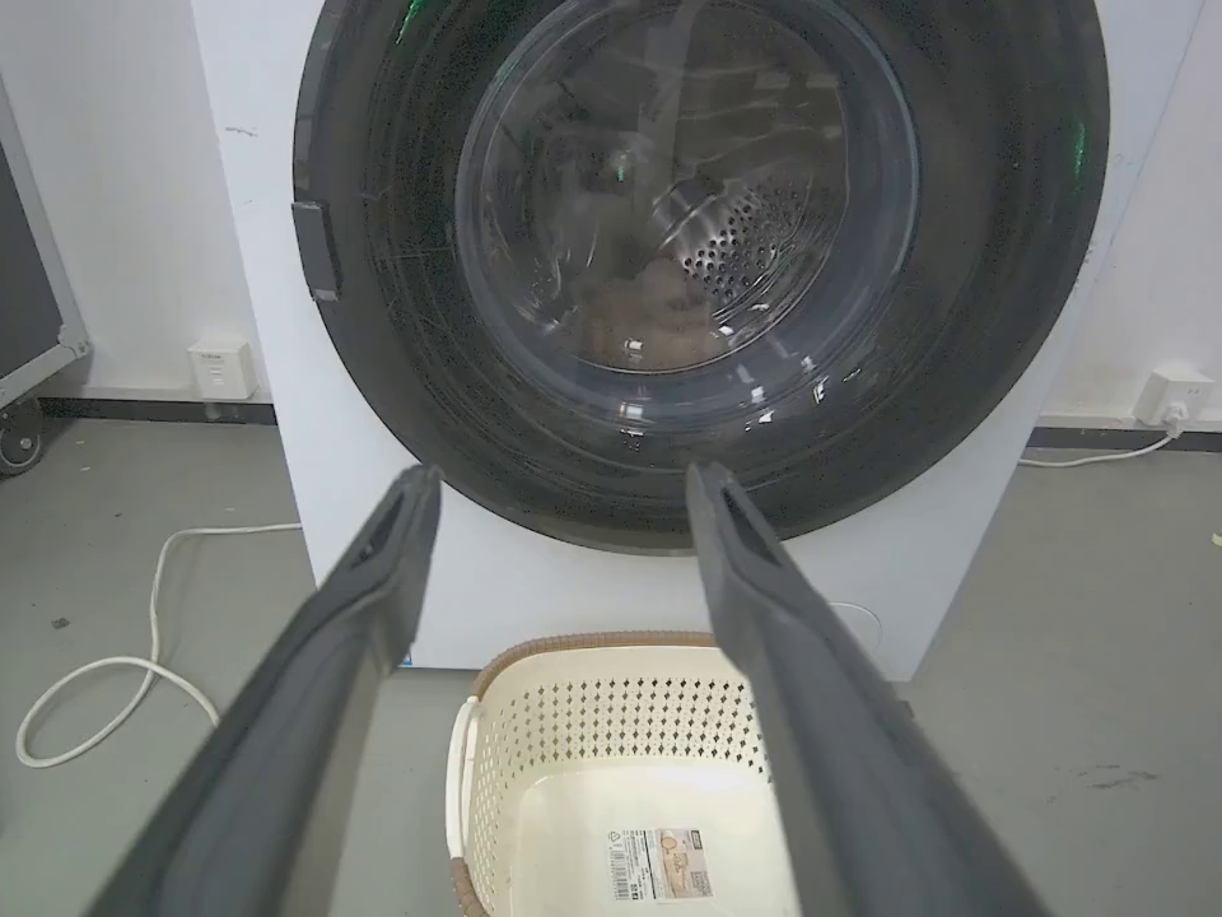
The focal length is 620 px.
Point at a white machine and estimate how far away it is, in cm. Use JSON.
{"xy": [680, 233], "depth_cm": 45.9}
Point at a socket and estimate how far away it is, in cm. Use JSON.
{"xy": [1178, 386], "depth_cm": 103.1}
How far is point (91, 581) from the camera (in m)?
0.806
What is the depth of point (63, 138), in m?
0.919
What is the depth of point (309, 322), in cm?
45.4
